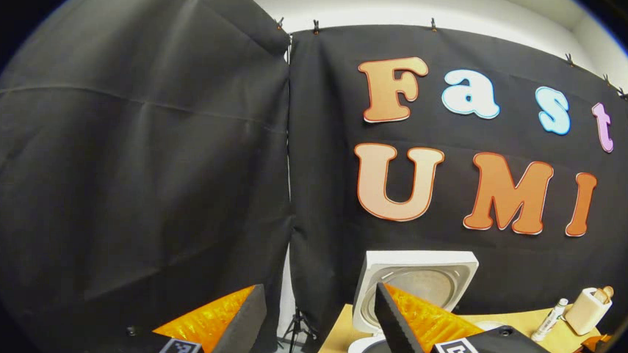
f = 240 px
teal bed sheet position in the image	not in view
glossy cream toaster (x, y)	glossy cream toaster not visible
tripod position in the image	(294, 327)
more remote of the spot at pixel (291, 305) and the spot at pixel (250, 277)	the spot at pixel (291, 305)
